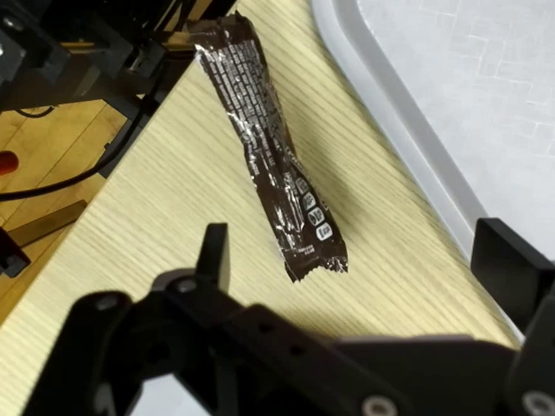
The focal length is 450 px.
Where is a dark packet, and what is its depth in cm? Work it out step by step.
Position in the image: (224, 38)
Edges: (216, 20), (319, 265)
Span in the image = sqrt((319 - 216)^2 + (265 - 20)^2) = 266 px
Actual span ≈ 12.7 cm
Distance = focal length * actual span / span in the image = 450 * 12.7 / 266 = 21.5 cm
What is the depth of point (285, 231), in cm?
21.6
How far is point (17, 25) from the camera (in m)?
0.18
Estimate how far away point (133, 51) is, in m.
0.26
